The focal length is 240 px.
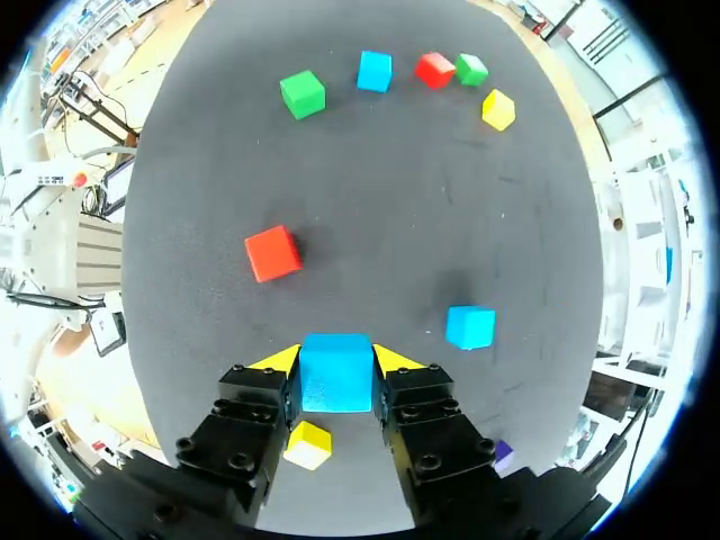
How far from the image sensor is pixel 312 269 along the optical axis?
180 mm

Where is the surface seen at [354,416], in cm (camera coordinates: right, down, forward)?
(0.8, 13.5, 17.6)

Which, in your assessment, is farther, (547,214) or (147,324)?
(547,214)

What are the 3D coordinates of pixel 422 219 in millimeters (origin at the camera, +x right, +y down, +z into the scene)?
(63, -35, 186)

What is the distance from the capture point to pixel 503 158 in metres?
0.195

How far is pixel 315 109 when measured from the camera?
0.182 m

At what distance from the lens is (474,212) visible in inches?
7.46

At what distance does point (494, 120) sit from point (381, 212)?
0.595 ft

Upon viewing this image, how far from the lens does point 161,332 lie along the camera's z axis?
16.9 centimetres

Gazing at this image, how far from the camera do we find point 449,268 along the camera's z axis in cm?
18.6

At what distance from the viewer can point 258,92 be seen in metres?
0.183

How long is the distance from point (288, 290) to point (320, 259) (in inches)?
1.35

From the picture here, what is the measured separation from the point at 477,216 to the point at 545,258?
10.6cm

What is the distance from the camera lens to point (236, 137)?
0.592 ft

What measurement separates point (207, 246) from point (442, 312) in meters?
0.204
